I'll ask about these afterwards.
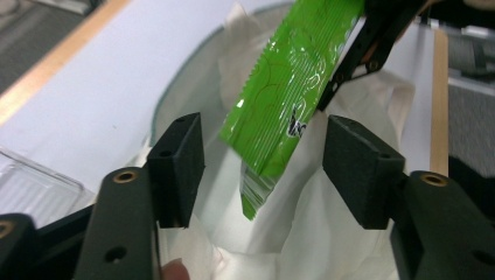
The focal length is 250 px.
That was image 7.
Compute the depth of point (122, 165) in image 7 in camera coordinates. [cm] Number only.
28.7

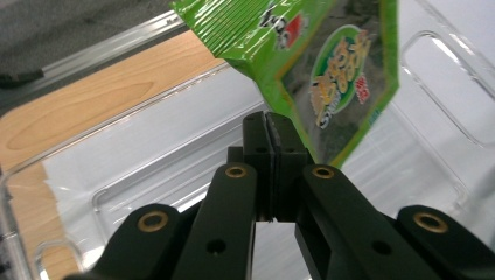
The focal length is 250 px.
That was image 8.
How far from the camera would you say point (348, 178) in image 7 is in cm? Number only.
9.3

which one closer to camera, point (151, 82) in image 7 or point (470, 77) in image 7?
point (151, 82) in image 7

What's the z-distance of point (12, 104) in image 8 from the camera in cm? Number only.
91.4

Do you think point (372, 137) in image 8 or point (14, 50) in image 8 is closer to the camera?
point (372, 137) in image 8

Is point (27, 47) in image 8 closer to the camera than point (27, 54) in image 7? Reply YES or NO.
YES

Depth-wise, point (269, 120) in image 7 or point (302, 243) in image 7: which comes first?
point (269, 120) in image 7

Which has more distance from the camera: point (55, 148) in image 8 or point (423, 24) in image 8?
point (423, 24) in image 8

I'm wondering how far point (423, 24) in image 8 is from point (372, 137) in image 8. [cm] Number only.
13.7

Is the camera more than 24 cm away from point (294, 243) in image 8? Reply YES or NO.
NO

